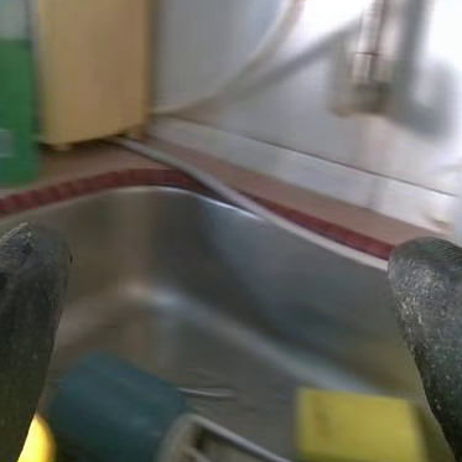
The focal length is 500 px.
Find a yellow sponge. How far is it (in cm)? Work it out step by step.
Position in the image: (364, 435)
Endpoints: (295, 429), (424, 445)
Size in pixels = √((424 − 295)² + (445 − 429)²) = 130 px
True size ≈ 9.9 cm
Depth = focal length × true size ÷ size in pixels = 500 × 9.9 ÷ 130 = 38.1 cm
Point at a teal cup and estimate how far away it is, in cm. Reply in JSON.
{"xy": [112, 422], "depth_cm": 34.9}
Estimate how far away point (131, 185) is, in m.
0.536
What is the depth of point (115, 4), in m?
0.541
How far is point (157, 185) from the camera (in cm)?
54.2
